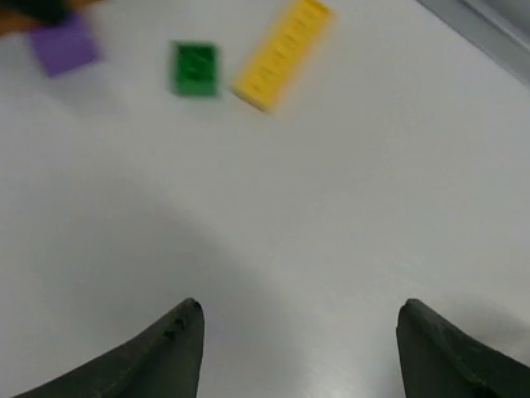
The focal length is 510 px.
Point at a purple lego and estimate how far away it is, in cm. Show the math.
Location: (64, 47)
Endpoints: (38, 57), (91, 34)
Size in pixels = √((91 − 38)² + (57 − 34)²) = 58 px
True size ≈ 2.9 cm
Depth = focal length × true size / size in pixels = 510 × 2.9 / 58 = 25.5 cm
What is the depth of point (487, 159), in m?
0.389
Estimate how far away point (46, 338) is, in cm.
32.4
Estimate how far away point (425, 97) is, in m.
0.394
